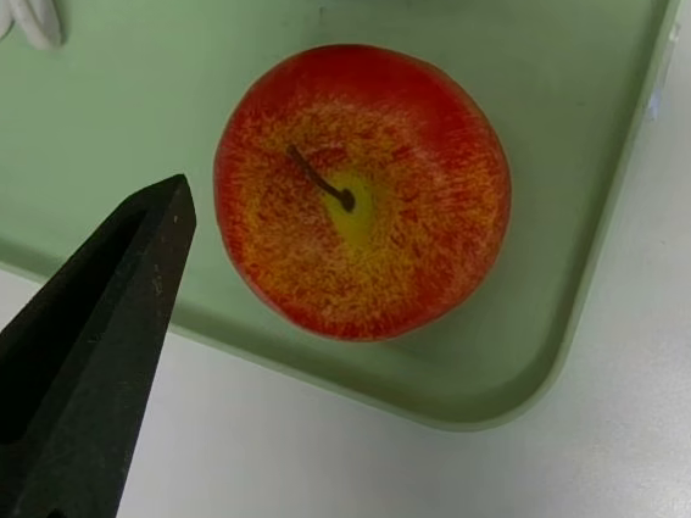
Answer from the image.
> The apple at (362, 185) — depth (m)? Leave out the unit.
0.194
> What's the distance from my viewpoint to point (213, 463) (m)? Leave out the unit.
0.282
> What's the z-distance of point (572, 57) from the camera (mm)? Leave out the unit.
239
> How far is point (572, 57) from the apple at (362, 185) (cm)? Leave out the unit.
9.1
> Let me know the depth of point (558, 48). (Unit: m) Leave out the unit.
0.240
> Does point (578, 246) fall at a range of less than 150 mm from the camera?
no
